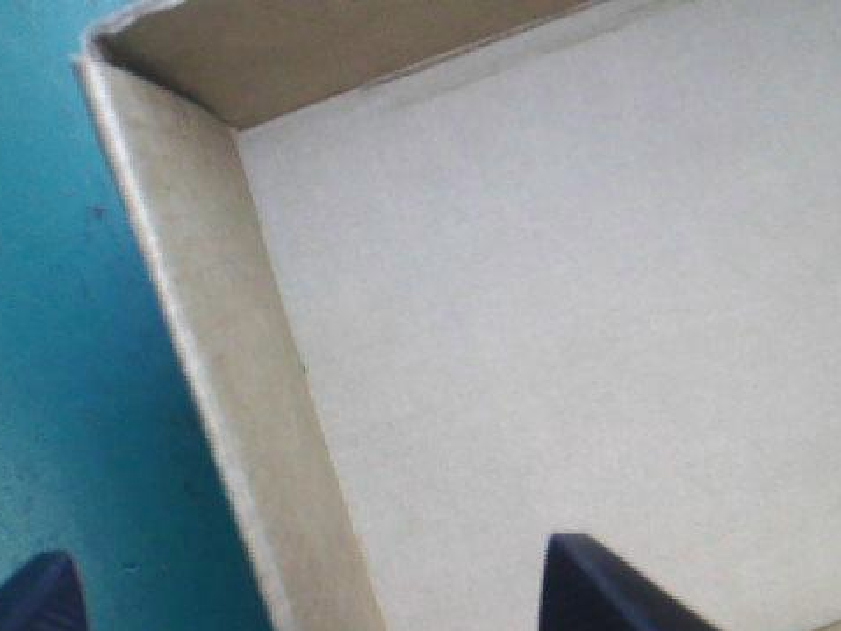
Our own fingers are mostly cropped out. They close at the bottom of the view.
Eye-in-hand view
remaining TCP advance to the box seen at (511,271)?
A: 238 mm
B: 126 mm
C: 450 mm
B
In the image from the wrist camera, what shift lines the gripper up on the box?
A: left by 55 mm / up by 16 mm
B: right by 55 mm / up by 16 mm
B
